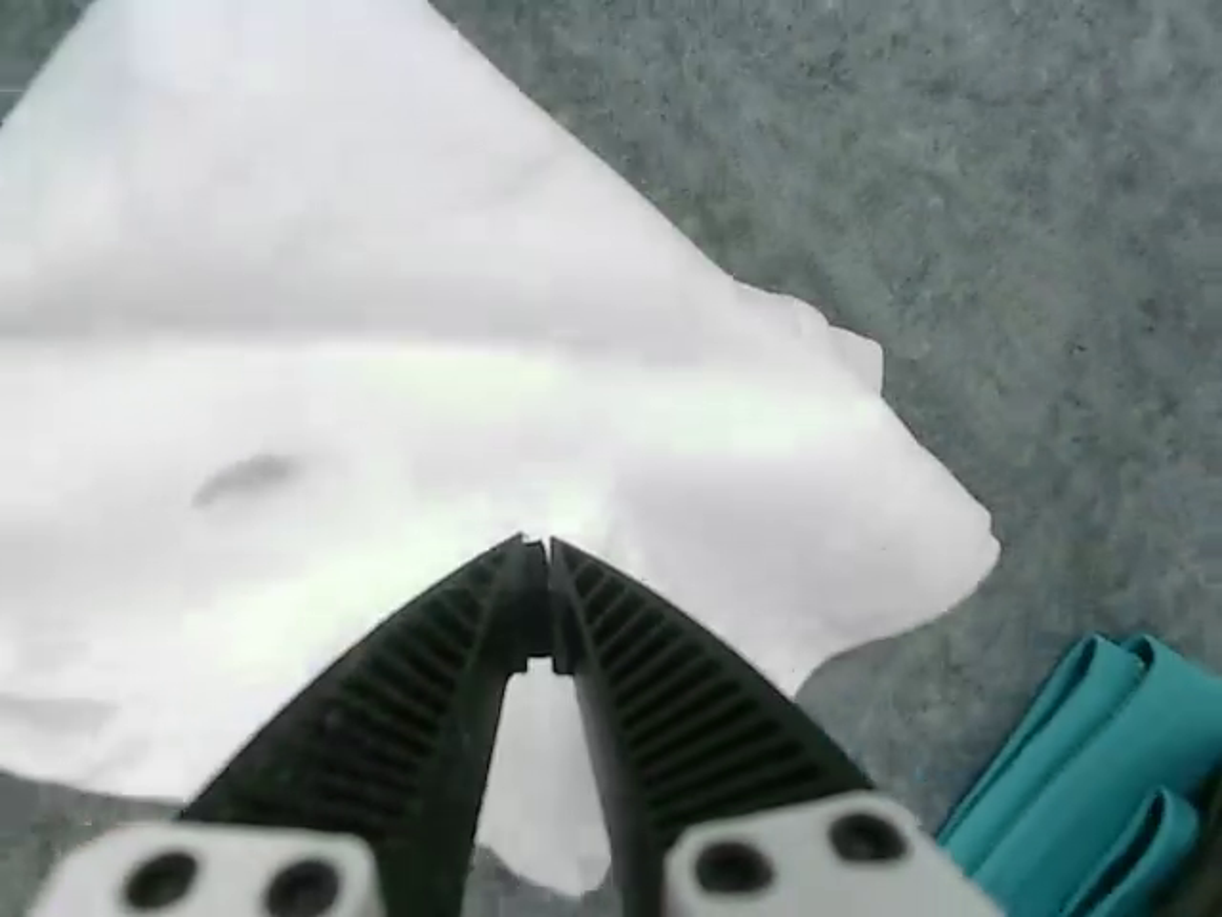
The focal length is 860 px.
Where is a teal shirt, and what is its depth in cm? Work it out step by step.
Pixel: (1098, 767)
Endpoints: (1017, 726), (1189, 851)
Span in pixels = √((1189 - 1017)² + (851 - 726)²) = 213 px
Actual span ≈ 4.9 cm
Depth = focal length × actual span / span in pixels = 860 × 4.9 / 213 = 19.8 cm
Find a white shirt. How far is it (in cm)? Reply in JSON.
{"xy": [365, 365], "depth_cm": 16.8}
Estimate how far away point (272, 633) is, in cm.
17.3
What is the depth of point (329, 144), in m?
0.16
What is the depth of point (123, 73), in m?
0.15
